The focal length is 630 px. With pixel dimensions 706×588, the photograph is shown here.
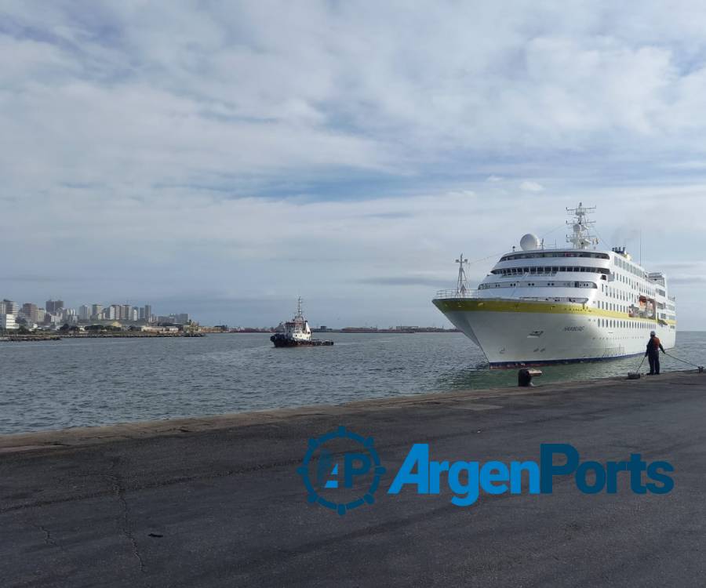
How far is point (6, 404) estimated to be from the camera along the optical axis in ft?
97.8

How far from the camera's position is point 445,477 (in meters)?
7.27

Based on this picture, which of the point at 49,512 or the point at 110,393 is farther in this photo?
the point at 110,393

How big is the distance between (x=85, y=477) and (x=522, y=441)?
6.06m

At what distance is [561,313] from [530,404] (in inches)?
1193

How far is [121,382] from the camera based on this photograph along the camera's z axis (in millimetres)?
40656

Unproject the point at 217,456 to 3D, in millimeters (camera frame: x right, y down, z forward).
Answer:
(-1782, 2143, 8258)

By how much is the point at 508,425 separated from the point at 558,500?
488cm

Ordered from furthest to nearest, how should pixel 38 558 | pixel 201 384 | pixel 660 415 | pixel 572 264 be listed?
1. pixel 572 264
2. pixel 201 384
3. pixel 660 415
4. pixel 38 558

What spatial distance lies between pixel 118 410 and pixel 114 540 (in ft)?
79.2

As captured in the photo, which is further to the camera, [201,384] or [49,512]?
[201,384]

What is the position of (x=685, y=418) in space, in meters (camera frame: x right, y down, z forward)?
(6.43, 2.40, 12.12)

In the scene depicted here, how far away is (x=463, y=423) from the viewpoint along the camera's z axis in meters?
11.3

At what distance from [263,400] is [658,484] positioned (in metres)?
24.8

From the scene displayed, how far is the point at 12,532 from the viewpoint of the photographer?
5.25 meters

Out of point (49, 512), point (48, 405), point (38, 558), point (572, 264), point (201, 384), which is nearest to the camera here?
point (38, 558)

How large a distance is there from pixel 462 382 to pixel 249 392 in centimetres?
1296

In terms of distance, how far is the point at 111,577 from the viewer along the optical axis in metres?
4.38

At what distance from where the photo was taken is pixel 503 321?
41.3 meters

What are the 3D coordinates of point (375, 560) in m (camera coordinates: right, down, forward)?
(0.17, 2.01, 4.72)

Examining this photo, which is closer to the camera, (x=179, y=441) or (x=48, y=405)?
(x=179, y=441)

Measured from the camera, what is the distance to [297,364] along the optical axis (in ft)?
198

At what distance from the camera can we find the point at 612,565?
4.64 m
